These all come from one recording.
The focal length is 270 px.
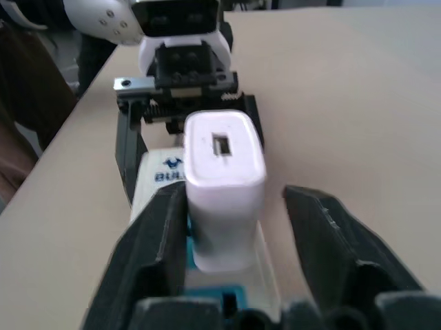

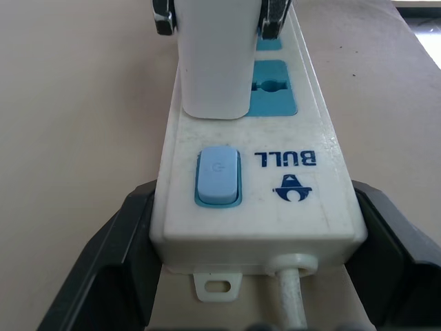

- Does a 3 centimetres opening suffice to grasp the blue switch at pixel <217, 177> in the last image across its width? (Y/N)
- Y
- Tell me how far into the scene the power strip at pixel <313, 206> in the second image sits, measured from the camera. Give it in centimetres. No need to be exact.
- 7 centimetres
